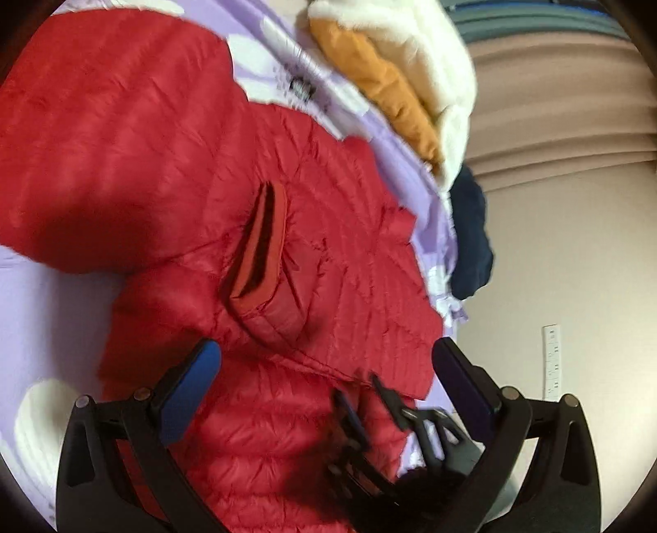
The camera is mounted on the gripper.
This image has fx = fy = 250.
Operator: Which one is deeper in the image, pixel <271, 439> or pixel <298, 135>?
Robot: pixel <298, 135>
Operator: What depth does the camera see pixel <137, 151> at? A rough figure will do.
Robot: ~9 cm
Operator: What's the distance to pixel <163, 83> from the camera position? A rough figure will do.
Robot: ~9 cm
